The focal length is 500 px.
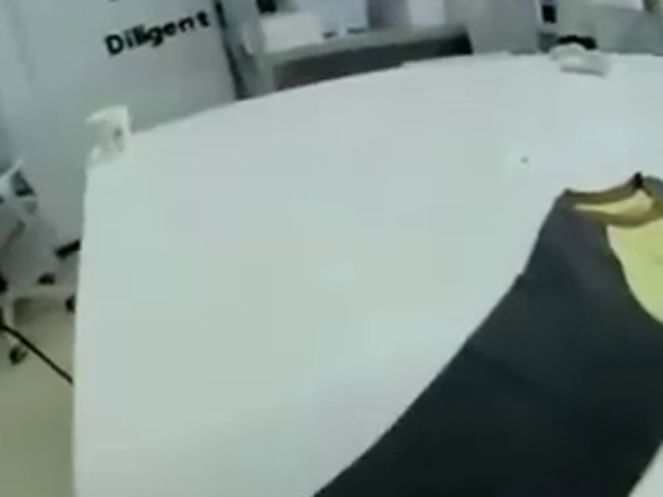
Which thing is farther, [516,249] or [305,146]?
[305,146]

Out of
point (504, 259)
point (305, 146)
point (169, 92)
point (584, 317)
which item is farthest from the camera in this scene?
point (169, 92)

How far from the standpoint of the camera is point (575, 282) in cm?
31.9

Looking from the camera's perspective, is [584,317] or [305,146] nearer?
[584,317]

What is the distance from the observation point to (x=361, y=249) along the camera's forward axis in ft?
1.30

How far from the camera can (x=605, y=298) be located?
0.980 ft

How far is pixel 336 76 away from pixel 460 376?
254.0 centimetres

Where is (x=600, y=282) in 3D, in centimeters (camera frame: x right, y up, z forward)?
(19.0, -1.3, 31.4)

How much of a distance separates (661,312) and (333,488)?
0.25 metres

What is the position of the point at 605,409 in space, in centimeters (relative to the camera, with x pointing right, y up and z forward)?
(14.8, -7.4, 22.4)

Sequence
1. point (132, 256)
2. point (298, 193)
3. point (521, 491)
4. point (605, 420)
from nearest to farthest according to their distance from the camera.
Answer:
point (521, 491) → point (605, 420) → point (132, 256) → point (298, 193)

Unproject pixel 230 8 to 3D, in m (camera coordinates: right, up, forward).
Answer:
(-0.455, 1.266, 2.334)

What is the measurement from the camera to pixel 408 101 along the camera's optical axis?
2.586 feet

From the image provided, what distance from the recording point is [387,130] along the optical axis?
0.66 m

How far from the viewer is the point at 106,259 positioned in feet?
1.48

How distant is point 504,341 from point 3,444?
5.018 ft

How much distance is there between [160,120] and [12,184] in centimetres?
105.7

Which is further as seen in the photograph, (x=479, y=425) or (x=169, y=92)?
(x=169, y=92)

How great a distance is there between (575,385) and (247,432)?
182 millimetres

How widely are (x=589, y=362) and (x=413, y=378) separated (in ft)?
0.35

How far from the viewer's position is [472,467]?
209 mm

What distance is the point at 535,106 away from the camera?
0.74 metres

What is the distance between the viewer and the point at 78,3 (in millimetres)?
2047
